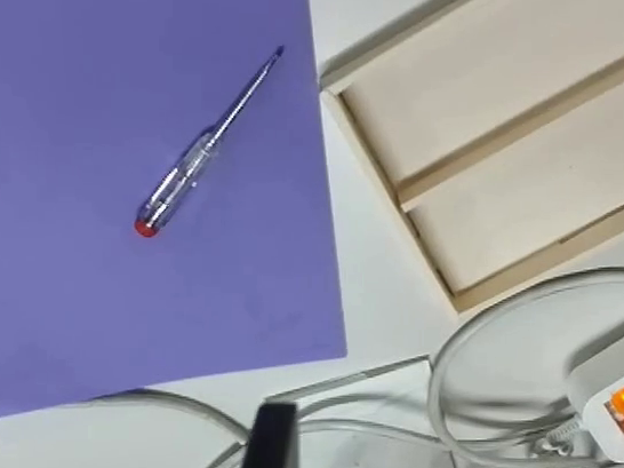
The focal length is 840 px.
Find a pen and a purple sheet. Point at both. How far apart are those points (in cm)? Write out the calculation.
Pen: at (193, 161), depth ≈ 51.2 cm
Purple sheet: at (64, 145), depth ≈ 50.0 cm
Difference in the image plane ≈ 7.5 cm
Depth difference = 51.2 - 50.0 = 1.2 cm
Straight-line distance = √(difference in the image plane² + depth difference²) = √(7.5² + 1.2²) = 7.6 cm
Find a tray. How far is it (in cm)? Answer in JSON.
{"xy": [591, 102], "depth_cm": 50.6}
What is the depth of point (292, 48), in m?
0.486
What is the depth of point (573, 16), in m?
0.491
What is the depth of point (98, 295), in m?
0.554
